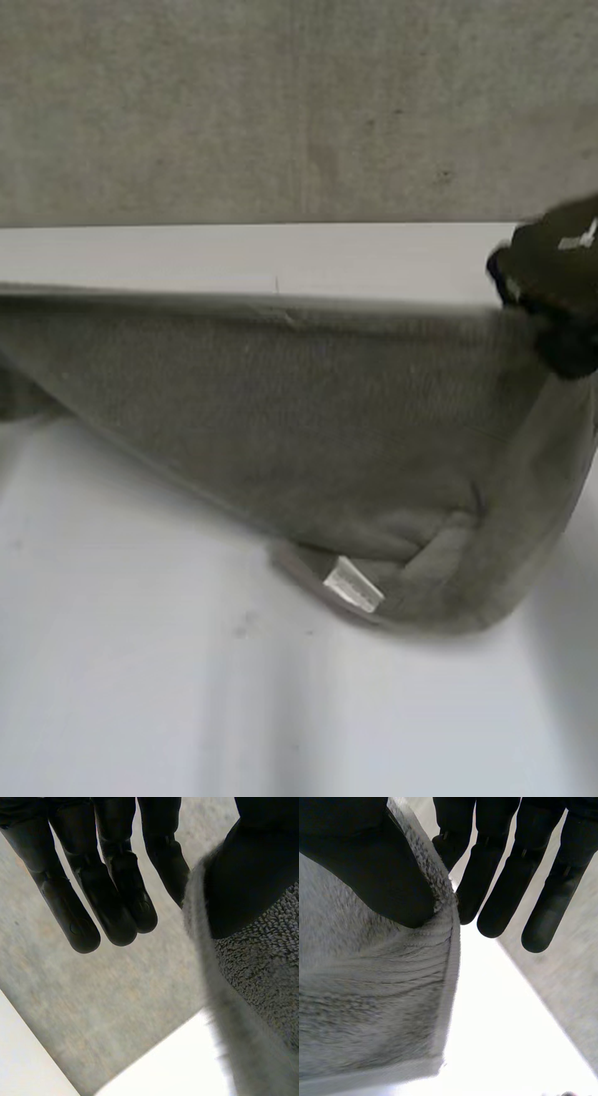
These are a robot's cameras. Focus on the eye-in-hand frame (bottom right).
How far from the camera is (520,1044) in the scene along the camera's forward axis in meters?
0.48

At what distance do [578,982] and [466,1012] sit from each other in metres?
0.35

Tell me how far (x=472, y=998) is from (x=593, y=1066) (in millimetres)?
409

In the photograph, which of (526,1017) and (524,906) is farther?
(524,906)

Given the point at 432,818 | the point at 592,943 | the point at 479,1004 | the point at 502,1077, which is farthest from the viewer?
the point at 432,818

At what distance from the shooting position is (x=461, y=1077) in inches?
13.61

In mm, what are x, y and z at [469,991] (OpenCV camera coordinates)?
(41, 88, 481)

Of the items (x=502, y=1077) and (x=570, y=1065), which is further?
(x=570, y=1065)

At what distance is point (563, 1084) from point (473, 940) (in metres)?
0.37

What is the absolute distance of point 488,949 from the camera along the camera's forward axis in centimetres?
65.6

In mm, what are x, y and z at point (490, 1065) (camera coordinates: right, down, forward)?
(67, 193, 394)

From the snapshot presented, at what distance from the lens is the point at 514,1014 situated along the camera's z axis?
53.7 cm

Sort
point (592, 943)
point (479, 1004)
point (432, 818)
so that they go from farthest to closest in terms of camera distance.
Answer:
1. point (432, 818)
2. point (592, 943)
3. point (479, 1004)

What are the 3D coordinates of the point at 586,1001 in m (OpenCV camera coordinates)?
(0.349, 0.140, 0.602)

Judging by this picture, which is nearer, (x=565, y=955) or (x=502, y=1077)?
(x=502, y=1077)

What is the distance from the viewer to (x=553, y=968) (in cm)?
64.3

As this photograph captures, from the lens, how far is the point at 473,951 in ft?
1.93

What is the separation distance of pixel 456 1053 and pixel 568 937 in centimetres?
42.4

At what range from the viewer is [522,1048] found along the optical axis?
1.568 ft

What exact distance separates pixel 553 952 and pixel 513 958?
0.380 feet

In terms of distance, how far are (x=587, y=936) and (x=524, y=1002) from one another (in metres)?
0.23

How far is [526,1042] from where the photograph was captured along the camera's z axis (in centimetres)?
50.0

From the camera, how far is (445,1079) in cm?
32.8
